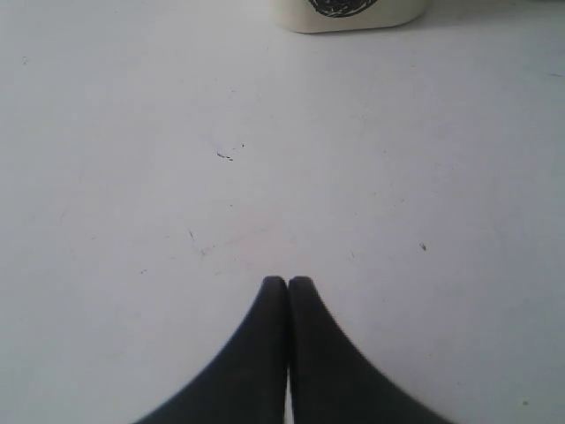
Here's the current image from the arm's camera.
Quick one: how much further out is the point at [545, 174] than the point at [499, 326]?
Roughly 6.4 centimetres farther from the camera.

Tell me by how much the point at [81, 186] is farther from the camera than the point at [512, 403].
11.2 centimetres, approximately.

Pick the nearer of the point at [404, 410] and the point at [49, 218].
The point at [404, 410] is nearer the lens.

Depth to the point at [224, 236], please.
It's about 26.7 centimetres away.

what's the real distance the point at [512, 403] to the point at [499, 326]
approx 3.6 centimetres

